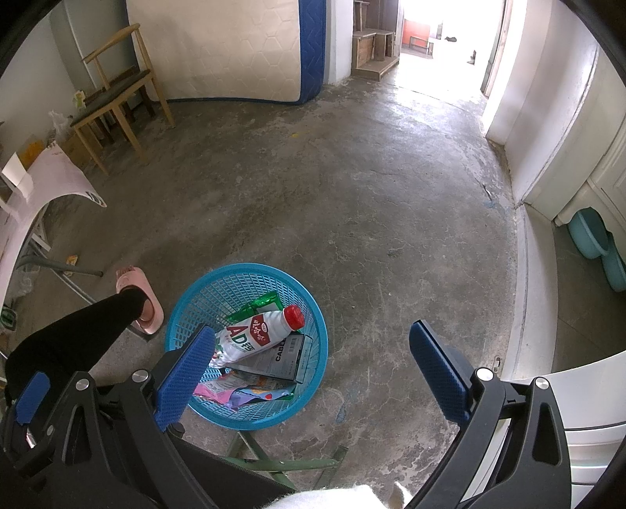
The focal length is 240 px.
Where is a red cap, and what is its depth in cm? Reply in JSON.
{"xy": [294, 317], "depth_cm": 35.4}
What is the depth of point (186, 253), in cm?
63.8
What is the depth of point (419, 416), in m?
0.408
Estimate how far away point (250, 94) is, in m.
1.016
